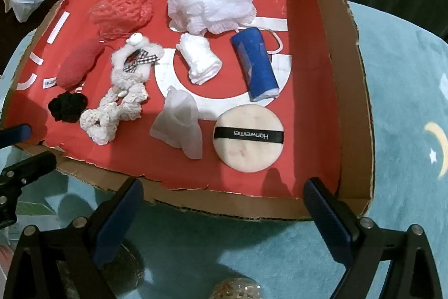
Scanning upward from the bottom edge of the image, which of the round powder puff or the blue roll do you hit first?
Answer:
the round powder puff
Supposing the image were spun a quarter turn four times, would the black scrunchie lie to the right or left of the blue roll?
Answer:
left
